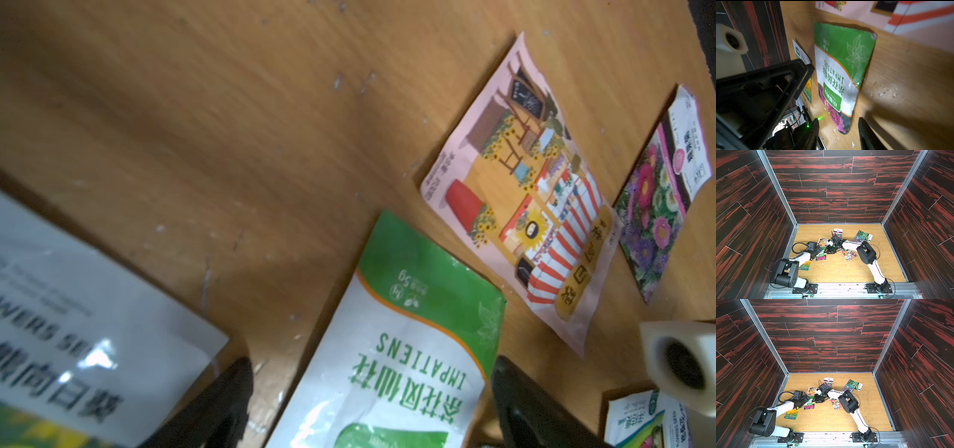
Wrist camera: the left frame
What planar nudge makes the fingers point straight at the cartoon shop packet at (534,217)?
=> Right 111mm, up 18mm
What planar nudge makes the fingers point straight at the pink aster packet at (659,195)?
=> Right 281mm, up 5mm
